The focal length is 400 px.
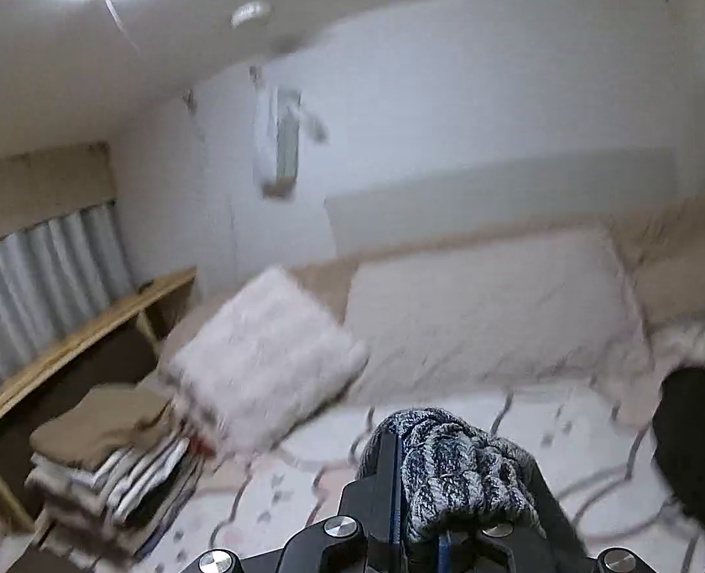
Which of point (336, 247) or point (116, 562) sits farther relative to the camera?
point (336, 247)

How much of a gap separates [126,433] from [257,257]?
2.873 ft

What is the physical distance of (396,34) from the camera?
1.079 metres

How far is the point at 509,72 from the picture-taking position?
104.2 centimetres

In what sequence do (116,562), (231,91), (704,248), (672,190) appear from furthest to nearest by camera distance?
(231,91) > (672,190) > (704,248) > (116,562)

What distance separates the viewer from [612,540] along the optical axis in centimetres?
34.3

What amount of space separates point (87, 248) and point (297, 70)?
96.4 cm

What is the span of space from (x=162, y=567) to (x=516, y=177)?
4.316ft

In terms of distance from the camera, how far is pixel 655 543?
30.5 cm

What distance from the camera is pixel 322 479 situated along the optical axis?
26.00 inches

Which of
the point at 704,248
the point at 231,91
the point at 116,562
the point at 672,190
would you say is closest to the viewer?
the point at 116,562

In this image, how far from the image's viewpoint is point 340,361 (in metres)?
0.862

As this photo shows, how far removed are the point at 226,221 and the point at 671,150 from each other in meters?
1.534

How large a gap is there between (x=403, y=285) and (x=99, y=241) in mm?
1204

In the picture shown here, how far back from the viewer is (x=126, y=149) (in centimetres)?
139.2

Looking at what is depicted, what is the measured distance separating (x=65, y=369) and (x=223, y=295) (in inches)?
22.04

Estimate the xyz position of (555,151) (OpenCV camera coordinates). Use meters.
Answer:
(0.596, -0.434, 1.081)

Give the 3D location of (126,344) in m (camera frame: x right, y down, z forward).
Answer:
(-0.693, 0.148, 1.084)

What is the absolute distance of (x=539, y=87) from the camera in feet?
3.394

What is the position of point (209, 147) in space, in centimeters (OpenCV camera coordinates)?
(-51.7, -50.0, 132.3)

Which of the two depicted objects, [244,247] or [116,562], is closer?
[116,562]

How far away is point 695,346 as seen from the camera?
614 millimetres

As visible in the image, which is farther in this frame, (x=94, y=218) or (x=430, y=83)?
(x=94, y=218)
